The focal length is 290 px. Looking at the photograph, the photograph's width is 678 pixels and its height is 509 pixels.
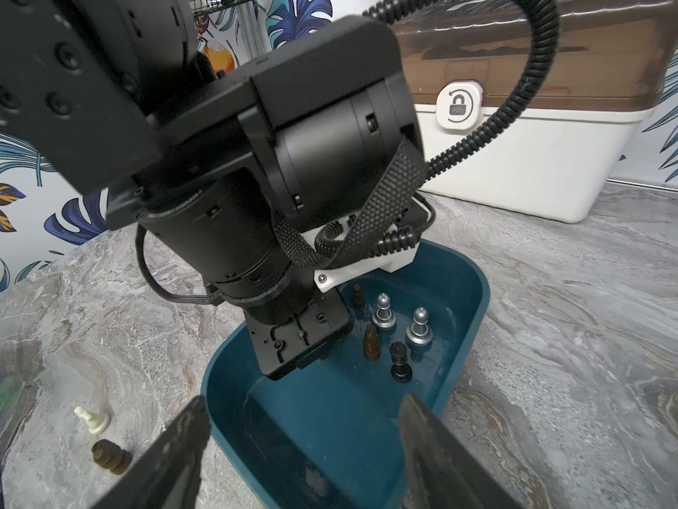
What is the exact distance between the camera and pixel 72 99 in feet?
0.252

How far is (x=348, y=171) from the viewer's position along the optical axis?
4.53 inches

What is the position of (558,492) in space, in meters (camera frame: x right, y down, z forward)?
(0.146, 0.149, 0.213)

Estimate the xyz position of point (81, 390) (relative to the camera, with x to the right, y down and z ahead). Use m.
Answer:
(-0.288, 0.142, 0.289)

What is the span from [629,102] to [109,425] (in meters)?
0.581

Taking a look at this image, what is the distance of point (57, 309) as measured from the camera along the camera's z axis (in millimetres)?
384

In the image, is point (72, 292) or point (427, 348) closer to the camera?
point (427, 348)

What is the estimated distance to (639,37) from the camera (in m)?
0.281

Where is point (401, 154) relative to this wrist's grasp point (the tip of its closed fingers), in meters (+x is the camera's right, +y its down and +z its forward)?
(0.034, -0.084, 0.015)

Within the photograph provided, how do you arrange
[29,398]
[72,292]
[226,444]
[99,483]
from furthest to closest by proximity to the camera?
[72,292] → [29,398] → [99,483] → [226,444]

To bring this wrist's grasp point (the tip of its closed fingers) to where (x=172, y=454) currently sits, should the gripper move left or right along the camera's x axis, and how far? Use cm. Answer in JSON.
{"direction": "left", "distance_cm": 2.9}

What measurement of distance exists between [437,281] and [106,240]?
58.6 centimetres

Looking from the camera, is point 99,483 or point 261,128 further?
point 99,483

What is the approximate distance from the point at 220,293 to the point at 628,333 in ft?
1.168

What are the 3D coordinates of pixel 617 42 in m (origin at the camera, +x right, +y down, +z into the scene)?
(0.252, -0.181, 0.288)

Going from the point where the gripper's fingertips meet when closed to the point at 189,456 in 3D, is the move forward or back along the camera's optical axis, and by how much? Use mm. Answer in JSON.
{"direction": "back", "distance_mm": 28}

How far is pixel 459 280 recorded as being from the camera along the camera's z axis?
0.960ft

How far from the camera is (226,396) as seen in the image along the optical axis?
0.240 metres

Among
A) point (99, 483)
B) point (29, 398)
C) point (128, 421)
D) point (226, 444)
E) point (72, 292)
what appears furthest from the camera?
point (72, 292)

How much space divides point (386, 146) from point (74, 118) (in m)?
0.106

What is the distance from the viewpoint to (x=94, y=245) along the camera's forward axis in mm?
494

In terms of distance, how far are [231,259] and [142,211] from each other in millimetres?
44

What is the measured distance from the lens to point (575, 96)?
0.318m

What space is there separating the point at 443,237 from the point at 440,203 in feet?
0.252

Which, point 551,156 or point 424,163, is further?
point 551,156

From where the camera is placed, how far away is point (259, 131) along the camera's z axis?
0.103 meters

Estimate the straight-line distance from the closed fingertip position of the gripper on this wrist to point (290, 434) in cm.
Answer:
18.0
